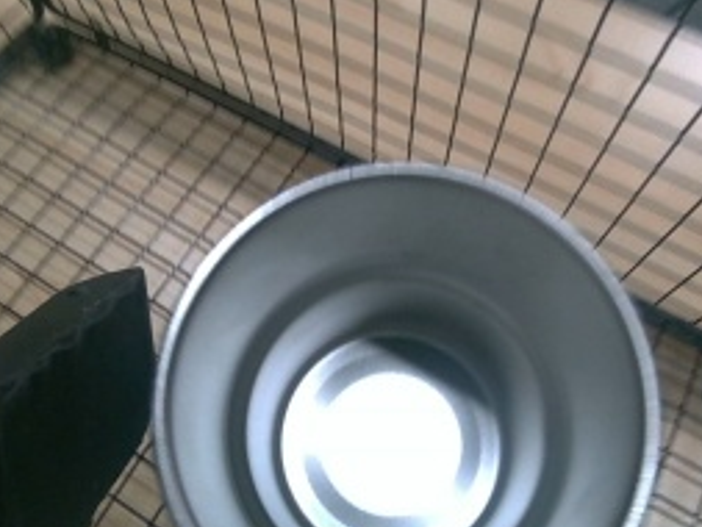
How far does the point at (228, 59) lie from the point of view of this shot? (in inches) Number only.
9.3
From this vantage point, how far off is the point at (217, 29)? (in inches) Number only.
9.7
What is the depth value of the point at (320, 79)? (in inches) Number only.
9.1
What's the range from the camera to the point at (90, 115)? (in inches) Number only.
9.0
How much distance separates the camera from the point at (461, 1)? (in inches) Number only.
9.7
